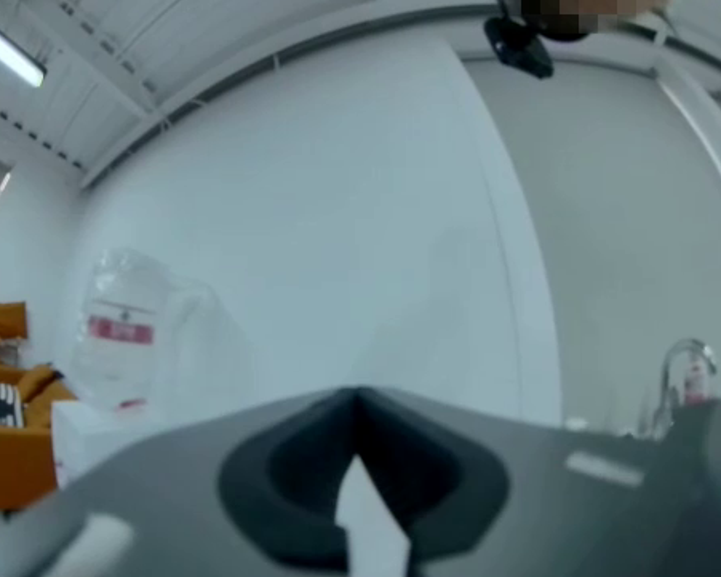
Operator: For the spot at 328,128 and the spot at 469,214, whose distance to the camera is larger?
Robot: spot at 328,128
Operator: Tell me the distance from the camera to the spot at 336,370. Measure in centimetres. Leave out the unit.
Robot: 55.3
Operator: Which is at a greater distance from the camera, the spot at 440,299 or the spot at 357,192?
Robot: spot at 357,192
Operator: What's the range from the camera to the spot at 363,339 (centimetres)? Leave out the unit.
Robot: 55.5
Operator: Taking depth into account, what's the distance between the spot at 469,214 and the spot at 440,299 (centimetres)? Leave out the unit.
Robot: 23.0
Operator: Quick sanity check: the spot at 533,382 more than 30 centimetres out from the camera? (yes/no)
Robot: yes
